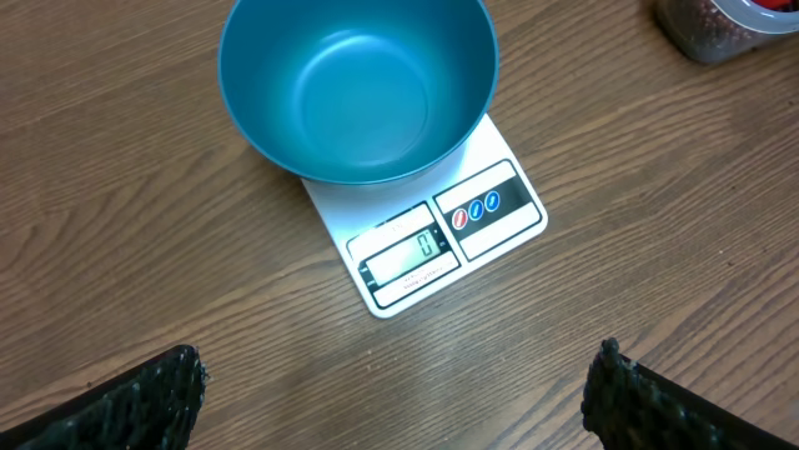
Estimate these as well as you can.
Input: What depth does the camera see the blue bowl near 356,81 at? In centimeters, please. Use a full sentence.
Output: From where the picture was taken, the blue bowl near 356,81 is about 30.7 cm away.
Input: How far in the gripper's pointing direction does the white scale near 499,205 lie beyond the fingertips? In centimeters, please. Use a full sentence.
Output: In the pointing direction, the distance still to close between the jaws and the white scale near 499,205 is 21.2 cm.
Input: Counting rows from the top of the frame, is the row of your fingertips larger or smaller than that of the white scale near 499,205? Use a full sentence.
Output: The row number is larger for the fingertips.
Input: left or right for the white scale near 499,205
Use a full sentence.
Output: In the photo, the white scale near 499,205 is found to the right of the gripper.
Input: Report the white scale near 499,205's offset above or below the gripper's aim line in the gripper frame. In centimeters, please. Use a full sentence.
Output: The up/down offset of the white scale near 499,205 from the tool axis, in the end effector's frame, is 4.9 cm down.
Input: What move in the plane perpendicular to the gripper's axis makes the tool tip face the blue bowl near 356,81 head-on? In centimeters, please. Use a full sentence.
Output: To line the gripper up with the blue bowl near 356,81, it should move 3.4 cm to the left and 3.5 cm up.
